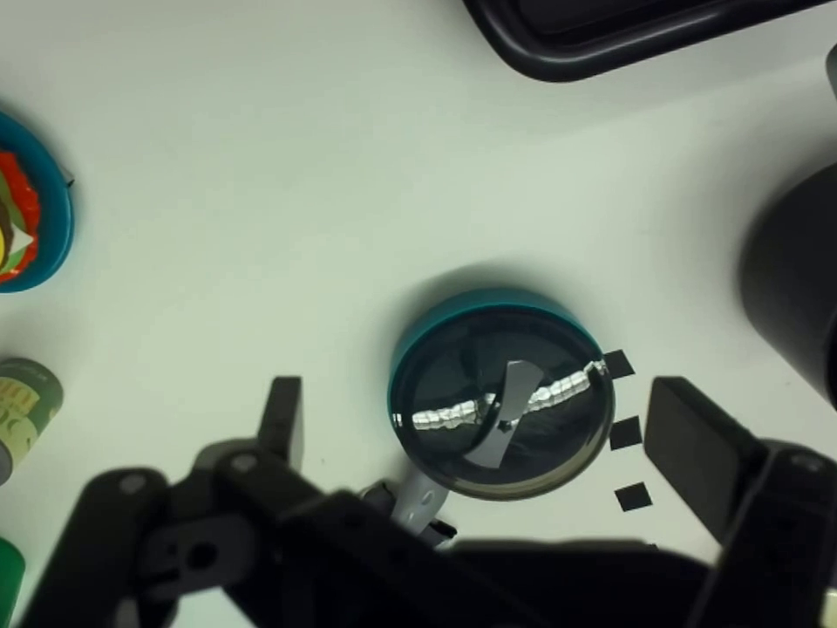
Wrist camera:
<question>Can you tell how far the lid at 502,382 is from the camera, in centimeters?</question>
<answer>32.0 cm</answer>
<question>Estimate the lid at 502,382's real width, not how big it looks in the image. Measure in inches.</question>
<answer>4.3 in</answer>
